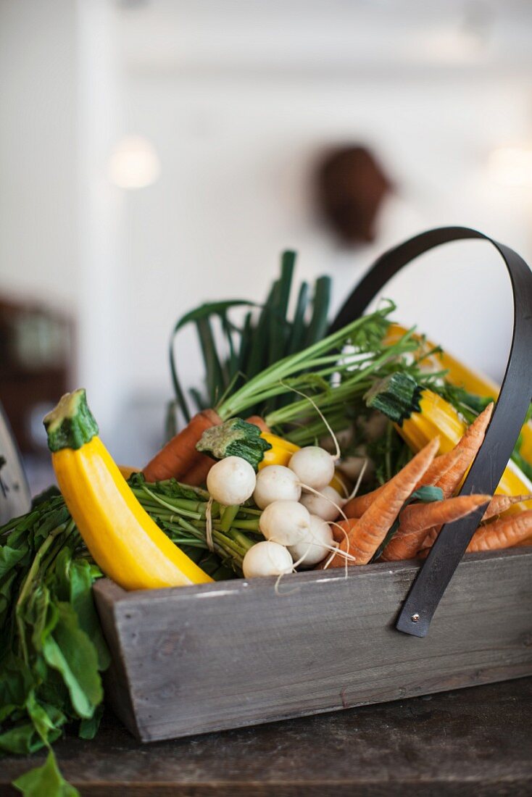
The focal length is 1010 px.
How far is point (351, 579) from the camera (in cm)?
78.1
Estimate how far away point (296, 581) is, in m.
0.77
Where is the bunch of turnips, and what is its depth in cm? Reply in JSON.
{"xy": [280, 502], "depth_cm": 82.7}
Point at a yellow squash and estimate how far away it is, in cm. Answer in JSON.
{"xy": [111, 506], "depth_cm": 77.0}
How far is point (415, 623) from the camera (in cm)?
80.7
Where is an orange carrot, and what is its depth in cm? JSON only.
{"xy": [384, 509], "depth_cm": 81.7}
